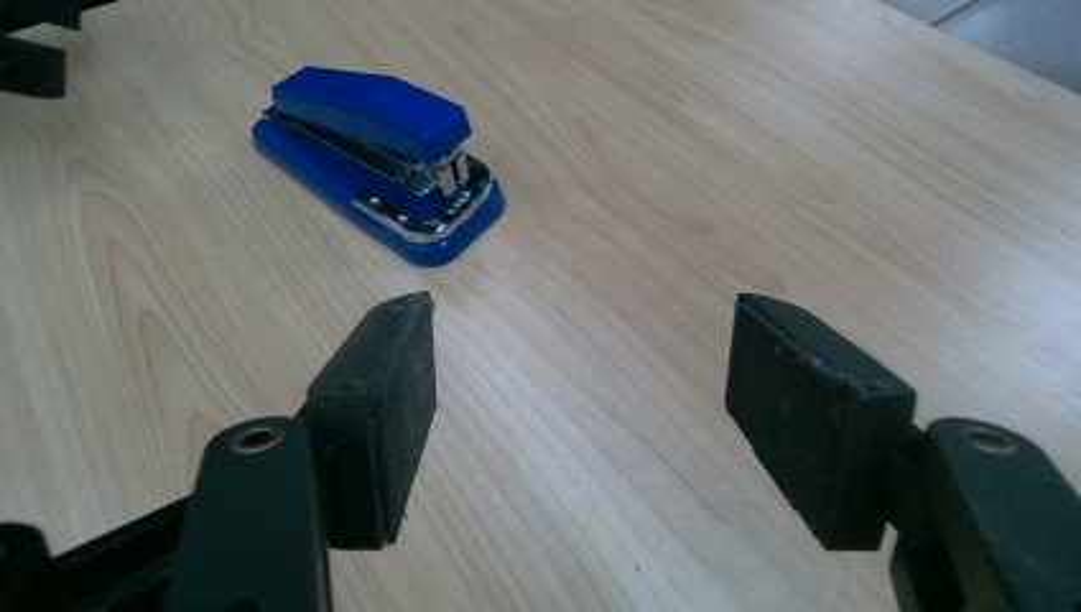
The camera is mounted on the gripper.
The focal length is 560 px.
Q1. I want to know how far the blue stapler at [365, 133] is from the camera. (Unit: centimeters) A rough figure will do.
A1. The blue stapler at [365, 133] is at a depth of 23 cm.

